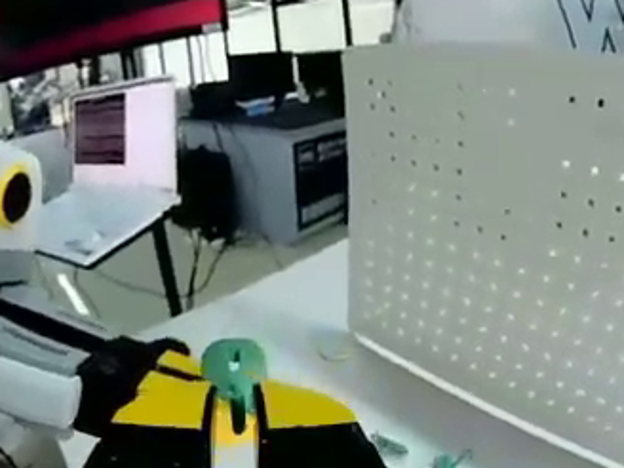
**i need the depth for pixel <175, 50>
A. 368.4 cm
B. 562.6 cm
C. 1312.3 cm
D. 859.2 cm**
B

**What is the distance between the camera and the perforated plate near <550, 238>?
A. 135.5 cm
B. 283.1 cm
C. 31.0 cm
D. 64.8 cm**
C

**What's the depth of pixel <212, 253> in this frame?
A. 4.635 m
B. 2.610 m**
B

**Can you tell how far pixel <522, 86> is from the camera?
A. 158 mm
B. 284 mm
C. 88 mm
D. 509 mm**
B

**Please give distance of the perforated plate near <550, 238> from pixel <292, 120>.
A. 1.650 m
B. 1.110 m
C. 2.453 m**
C

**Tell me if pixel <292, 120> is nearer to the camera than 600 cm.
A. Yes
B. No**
A

